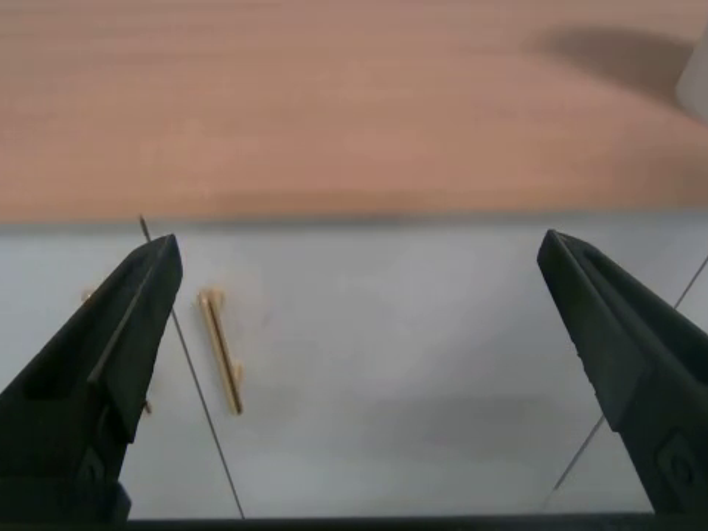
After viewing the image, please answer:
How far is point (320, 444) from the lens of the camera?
1.742 ft

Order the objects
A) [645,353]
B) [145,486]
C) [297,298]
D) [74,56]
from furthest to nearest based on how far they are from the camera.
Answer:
[145,486] → [74,56] → [297,298] → [645,353]

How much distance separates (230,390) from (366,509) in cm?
39.2

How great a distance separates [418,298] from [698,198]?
187mm

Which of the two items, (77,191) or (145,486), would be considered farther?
(145,486)

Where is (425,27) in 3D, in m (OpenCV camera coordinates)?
(0.089, -0.296, 0.592)

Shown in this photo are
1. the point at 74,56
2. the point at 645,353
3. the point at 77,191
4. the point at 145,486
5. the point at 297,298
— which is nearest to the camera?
the point at 645,353

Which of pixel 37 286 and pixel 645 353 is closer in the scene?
pixel 645 353

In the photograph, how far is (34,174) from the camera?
0.299 meters

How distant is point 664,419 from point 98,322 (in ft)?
0.347

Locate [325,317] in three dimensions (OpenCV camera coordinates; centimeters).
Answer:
(-2.2, 4.0, 36.9)

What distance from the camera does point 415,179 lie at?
11.91 inches

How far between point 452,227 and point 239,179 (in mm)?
139

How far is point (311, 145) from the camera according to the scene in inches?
13.24

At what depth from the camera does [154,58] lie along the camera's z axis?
1.570 feet

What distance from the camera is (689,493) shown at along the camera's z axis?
7.9cm

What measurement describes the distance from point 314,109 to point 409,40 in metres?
0.223

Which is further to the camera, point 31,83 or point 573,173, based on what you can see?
point 31,83

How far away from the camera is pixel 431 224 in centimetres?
30.7

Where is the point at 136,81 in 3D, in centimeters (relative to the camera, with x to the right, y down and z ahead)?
(-20.1, -17.0, 42.7)

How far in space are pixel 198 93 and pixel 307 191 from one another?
0.191m

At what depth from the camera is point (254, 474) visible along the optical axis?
0.583 meters

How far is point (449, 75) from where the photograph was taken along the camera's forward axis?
45.3 centimetres
